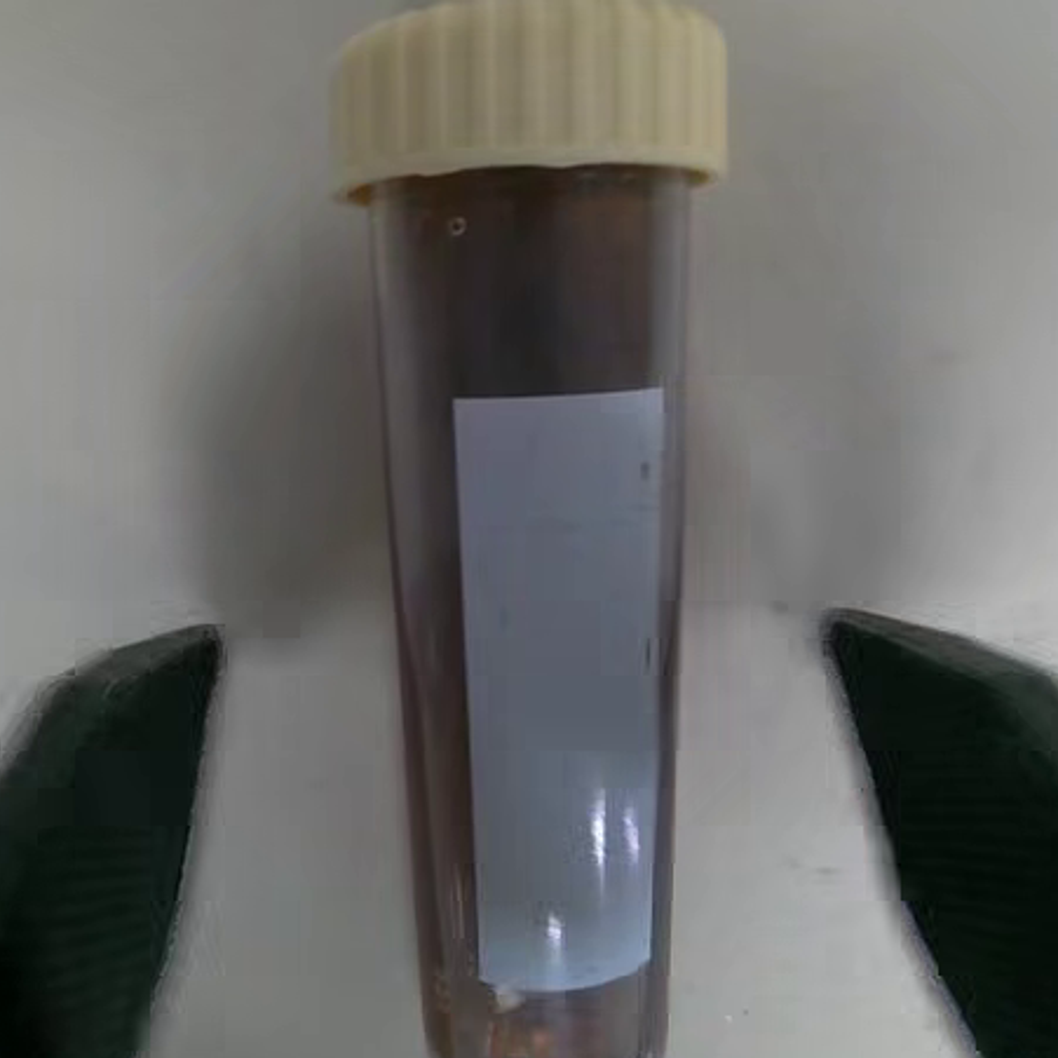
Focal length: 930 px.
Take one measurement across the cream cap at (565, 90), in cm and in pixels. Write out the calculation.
True size ≈ 3.2 cm
Endpoints: (333, 105), (726, 81)
Apparent size = √((726 - 333)² + (105 - 81)²) = 394 px
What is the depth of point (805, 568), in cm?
10.2
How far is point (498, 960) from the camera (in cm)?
9.3
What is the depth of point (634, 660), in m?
0.084
